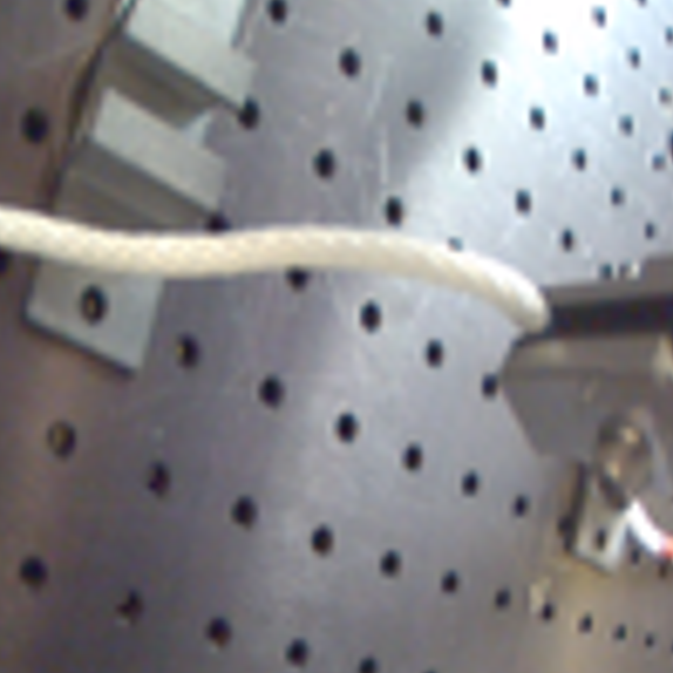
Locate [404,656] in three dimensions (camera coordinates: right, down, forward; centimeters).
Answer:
(2.0, 7.3, 20.8)

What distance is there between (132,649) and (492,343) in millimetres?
131

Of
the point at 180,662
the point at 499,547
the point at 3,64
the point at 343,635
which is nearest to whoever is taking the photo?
the point at 3,64

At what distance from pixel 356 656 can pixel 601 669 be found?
0.12 m

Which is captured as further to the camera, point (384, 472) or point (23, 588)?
point (384, 472)

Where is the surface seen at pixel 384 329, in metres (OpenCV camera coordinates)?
(0.014, -0.001, 0.204)

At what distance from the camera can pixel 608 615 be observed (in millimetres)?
262

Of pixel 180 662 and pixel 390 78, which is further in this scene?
pixel 390 78

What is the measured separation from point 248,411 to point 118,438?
34 mm

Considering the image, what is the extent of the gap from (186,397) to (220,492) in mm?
20

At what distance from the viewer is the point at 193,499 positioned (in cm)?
17.4

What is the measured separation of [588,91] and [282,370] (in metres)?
0.16

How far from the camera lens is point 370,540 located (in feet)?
0.66

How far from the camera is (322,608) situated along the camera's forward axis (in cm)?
19.3

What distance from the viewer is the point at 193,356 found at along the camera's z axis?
18.5 centimetres

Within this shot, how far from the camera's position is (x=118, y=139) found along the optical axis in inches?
5.37

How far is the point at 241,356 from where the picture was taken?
0.18 m

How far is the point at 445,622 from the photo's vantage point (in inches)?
8.52

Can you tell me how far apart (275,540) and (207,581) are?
0.02 metres

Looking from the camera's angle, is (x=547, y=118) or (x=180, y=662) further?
(x=547, y=118)

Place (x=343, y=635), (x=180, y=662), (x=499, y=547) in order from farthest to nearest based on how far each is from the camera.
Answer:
(x=499, y=547) → (x=343, y=635) → (x=180, y=662)

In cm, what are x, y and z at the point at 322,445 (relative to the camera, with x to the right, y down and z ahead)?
(-0.4, 2.2, 19.3)

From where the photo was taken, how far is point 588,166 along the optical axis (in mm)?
254
